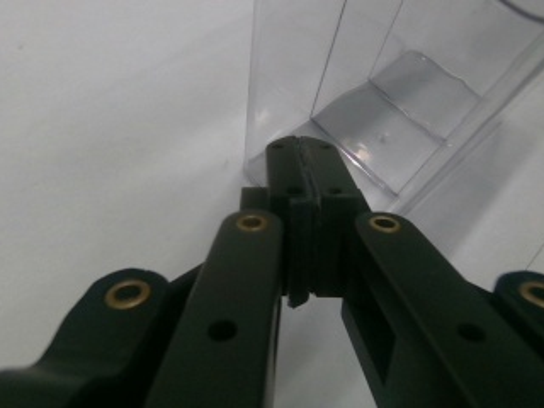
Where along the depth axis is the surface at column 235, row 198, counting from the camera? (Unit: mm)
The surface at column 235, row 198 sits about 145 millimetres away.

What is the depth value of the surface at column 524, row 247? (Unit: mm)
I'd estimate 146 millimetres.

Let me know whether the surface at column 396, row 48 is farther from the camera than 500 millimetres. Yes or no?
No.

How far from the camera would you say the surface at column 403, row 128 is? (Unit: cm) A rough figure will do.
The camera is 17 centimetres from the surface at column 403, row 128.

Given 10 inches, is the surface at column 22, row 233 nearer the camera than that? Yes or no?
Yes.

